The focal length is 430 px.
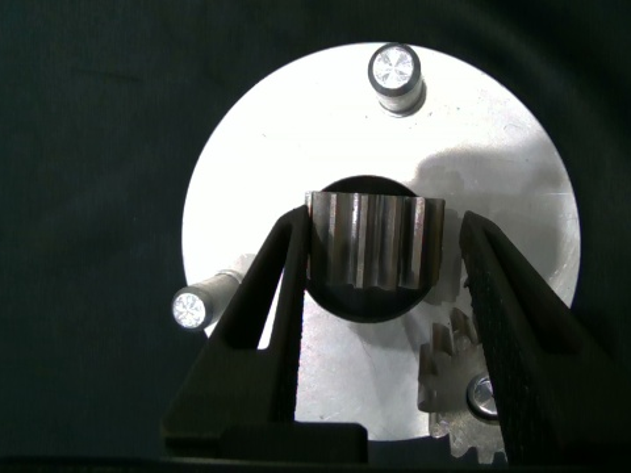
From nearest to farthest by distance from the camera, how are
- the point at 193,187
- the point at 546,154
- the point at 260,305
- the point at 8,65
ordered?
1. the point at 260,305
2. the point at 546,154
3. the point at 193,187
4. the point at 8,65

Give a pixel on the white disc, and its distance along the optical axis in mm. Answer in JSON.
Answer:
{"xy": [508, 171], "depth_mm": 123}

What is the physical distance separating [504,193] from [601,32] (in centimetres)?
5.7

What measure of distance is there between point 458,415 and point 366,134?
0.084m

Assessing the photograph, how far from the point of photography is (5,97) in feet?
0.552

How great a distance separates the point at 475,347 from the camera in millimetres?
107

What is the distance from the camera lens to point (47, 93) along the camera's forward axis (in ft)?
0.538

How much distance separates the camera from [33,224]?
6.77 inches

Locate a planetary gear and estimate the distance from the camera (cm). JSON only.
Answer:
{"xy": [371, 243], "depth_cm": 11.0}

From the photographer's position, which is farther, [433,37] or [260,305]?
[433,37]

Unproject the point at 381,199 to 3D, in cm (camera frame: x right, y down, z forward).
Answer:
(1.8, -1.0, 11.0)

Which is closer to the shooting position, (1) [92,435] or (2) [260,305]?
(2) [260,305]

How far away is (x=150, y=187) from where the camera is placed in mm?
159

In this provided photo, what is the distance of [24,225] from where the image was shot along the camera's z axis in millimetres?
173

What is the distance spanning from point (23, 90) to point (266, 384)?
15.9 centimetres

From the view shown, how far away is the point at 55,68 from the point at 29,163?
0.037 m

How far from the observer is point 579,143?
125 millimetres

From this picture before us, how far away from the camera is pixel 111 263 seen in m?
0.166

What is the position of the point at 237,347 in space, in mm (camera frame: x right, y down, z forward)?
(-14, 21, 81)
